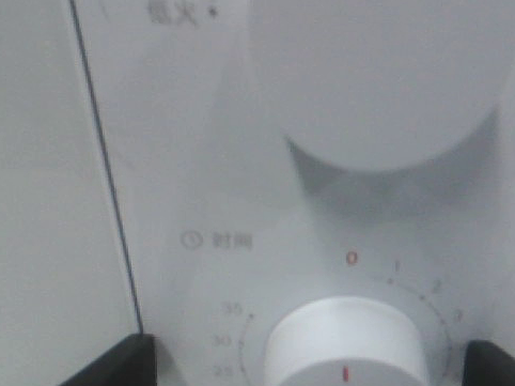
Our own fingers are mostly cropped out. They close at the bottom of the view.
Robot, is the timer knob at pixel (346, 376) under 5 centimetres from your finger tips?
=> Yep.
